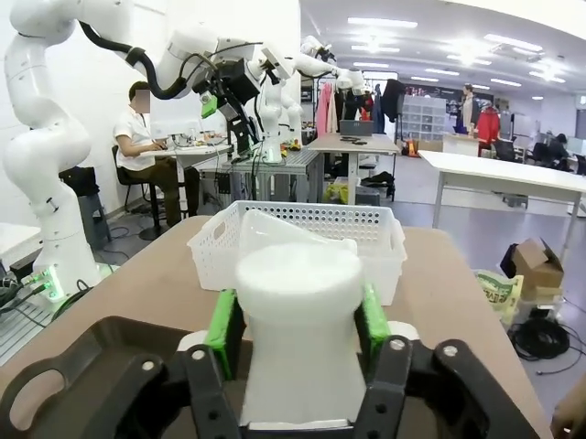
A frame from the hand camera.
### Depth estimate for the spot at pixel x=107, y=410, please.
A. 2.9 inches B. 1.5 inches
A

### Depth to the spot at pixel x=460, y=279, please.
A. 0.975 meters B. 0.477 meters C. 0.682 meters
B

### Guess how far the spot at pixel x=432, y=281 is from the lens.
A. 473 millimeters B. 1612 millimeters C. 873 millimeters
A

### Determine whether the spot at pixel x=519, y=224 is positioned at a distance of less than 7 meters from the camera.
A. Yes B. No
A

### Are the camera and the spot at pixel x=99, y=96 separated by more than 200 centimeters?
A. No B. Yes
B

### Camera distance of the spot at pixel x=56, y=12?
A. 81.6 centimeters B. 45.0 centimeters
B

